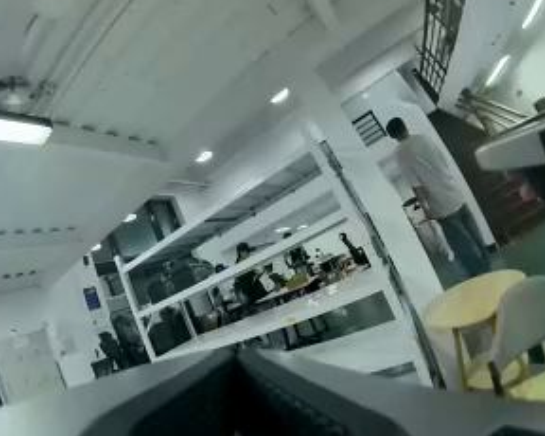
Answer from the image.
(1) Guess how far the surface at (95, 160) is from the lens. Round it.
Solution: around 236 centimetres
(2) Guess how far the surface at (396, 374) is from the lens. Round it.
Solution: around 191 centimetres
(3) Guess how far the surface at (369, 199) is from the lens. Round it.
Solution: around 200 centimetres
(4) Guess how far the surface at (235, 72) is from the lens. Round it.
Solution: around 229 centimetres
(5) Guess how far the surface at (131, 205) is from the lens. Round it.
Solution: around 305 centimetres
